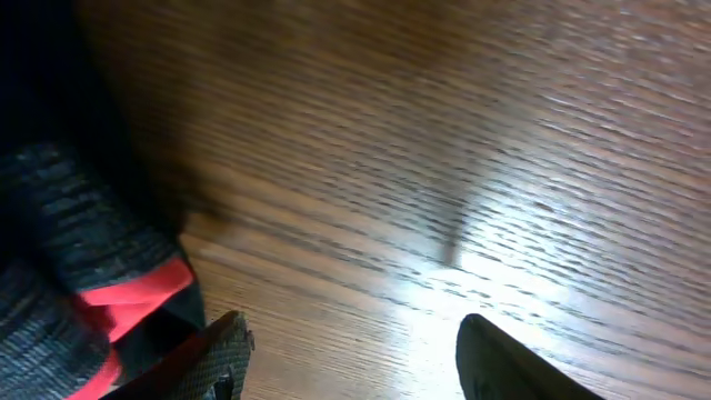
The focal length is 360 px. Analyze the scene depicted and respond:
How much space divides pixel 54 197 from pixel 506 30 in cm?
10.5

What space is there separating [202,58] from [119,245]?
5.0cm

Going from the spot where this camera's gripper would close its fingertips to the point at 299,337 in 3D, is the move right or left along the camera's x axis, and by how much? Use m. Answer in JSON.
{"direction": "left", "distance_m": 0.019}

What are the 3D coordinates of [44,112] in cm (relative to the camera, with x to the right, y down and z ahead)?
(-7.2, -2.0, 8.3)

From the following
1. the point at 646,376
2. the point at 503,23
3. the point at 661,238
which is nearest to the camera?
the point at 503,23

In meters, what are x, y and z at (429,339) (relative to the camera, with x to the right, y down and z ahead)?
(0.026, 0.048, 0.123)

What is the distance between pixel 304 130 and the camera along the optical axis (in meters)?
0.090

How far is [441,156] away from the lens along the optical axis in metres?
0.090

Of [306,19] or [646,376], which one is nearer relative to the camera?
[306,19]

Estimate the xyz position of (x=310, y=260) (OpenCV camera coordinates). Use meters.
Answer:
(-0.013, 0.019, 0.111)

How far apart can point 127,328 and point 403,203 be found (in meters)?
0.083

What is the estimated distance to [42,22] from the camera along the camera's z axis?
82 millimetres

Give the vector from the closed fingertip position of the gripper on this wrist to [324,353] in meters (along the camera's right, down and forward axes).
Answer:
(-0.010, 0.023, 0.039)

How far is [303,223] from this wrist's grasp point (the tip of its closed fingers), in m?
0.032

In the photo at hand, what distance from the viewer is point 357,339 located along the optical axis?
0.127m

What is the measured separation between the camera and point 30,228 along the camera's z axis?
0.079 meters

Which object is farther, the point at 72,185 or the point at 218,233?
the point at 218,233

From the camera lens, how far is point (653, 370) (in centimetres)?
11.9

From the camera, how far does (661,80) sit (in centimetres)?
7.6

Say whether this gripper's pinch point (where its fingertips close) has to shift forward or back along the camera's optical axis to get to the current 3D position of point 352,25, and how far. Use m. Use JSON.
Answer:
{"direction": "back", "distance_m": 0.018}

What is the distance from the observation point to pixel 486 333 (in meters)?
0.079

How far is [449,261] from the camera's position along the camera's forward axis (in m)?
0.106

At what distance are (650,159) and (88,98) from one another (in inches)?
5.43

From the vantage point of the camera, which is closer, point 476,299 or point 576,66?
point 576,66

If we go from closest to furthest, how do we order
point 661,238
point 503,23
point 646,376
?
1. point 503,23
2. point 661,238
3. point 646,376

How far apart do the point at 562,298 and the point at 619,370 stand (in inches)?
1.62

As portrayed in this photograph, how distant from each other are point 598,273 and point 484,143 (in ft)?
0.176
